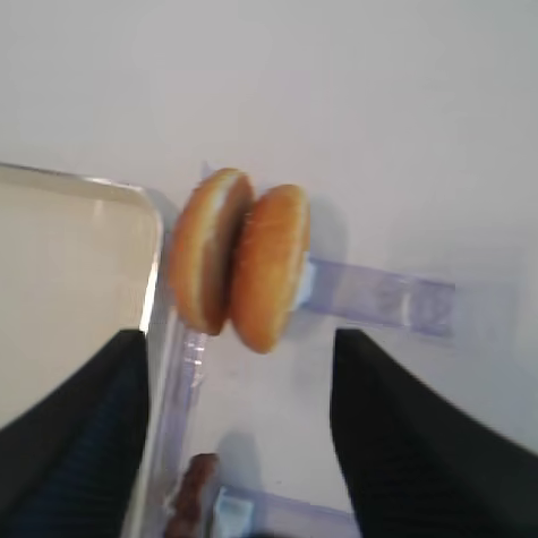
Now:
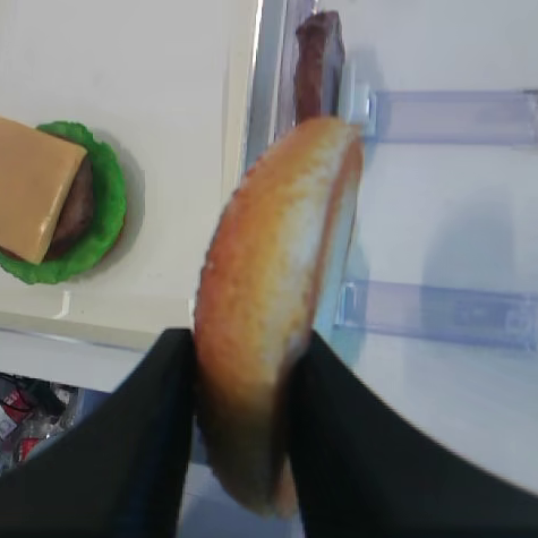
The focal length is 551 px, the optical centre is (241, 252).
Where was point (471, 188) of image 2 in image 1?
out of view
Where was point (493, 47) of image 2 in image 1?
hidden
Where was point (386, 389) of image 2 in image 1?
out of view
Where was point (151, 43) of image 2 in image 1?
[7, 380]
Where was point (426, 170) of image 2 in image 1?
out of view
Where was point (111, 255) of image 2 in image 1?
out of view
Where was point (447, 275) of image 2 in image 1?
out of view
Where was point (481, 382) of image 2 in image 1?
out of view
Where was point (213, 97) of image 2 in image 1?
hidden
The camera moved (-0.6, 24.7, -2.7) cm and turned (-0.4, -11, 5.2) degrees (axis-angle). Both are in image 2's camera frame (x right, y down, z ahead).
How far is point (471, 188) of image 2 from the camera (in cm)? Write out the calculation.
Same point in image 1: out of view, so can't triangulate
Depth ≈ 34.3 cm
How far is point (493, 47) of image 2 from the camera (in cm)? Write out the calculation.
Same point in image 1: hidden, so can't triangulate
Depth ≈ 34.4 cm
